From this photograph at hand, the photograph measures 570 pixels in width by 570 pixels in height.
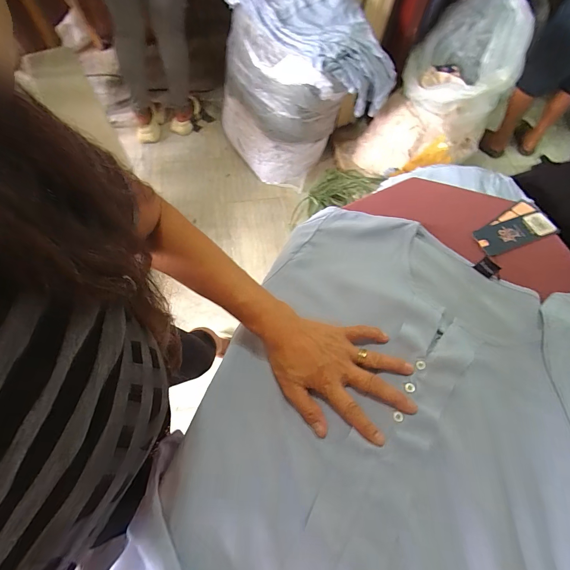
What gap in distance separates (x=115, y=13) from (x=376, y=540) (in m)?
1.765

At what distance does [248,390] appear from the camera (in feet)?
1.248

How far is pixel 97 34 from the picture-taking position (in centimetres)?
189.9

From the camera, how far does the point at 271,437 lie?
359 millimetres

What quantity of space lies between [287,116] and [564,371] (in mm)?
1248

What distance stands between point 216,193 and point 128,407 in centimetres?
143.9

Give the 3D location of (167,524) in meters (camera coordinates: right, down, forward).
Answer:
(-0.114, 0.230, 0.315)

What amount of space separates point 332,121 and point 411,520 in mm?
1502

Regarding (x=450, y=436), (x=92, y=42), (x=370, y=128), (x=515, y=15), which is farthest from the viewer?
(x=92, y=42)

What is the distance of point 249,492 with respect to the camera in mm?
331

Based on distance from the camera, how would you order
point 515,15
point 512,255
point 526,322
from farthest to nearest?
1. point 515,15
2. point 512,255
3. point 526,322

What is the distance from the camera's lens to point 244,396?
0.378m

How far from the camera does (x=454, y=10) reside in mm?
1271

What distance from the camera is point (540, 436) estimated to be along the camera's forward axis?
33.3cm

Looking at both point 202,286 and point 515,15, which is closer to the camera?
point 202,286

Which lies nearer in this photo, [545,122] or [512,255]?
[512,255]

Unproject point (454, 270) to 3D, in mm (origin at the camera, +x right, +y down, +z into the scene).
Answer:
(234, -21, 445)

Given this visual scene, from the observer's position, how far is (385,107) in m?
1.365

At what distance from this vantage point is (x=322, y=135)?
55.15 inches

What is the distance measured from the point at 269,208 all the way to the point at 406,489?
4.238ft

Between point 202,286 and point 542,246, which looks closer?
point 202,286

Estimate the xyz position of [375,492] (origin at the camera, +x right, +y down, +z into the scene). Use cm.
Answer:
(8.9, 20.5, 32.6)

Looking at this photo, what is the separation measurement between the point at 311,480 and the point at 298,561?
6.4cm
